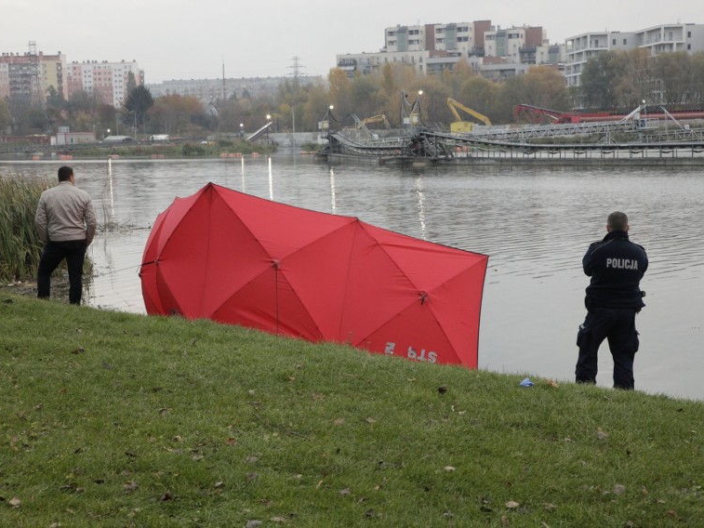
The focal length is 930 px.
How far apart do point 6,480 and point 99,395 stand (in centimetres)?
163

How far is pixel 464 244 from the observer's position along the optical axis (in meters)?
24.2

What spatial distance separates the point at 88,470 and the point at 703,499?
3.68 meters

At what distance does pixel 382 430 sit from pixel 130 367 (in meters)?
2.52

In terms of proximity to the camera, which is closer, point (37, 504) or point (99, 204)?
point (37, 504)

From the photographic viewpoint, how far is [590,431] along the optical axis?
21.6 feet

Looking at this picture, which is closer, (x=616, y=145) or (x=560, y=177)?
(x=560, y=177)

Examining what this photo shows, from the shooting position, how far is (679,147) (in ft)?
211

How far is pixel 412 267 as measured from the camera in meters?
11.4

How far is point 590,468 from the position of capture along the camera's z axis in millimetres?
5899

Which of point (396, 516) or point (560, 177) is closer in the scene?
point (396, 516)

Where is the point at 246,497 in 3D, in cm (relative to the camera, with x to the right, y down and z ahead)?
(-61, 136, 545)

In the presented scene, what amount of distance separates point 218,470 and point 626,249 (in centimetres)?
484

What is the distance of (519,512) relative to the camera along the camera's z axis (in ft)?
17.5

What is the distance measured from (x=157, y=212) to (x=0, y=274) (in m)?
18.3

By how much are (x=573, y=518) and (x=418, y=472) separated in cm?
101

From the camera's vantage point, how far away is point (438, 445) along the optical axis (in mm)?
6260

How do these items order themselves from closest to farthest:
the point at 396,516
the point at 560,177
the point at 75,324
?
the point at 396,516 → the point at 75,324 → the point at 560,177

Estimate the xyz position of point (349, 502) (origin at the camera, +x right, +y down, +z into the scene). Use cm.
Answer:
(-2, 138, 541)

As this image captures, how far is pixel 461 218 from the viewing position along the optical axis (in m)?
31.8

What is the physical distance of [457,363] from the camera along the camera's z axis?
11.0 m

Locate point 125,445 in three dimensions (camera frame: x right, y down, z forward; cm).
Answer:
(-149, 119, 614)

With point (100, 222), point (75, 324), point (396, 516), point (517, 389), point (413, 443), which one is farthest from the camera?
point (100, 222)
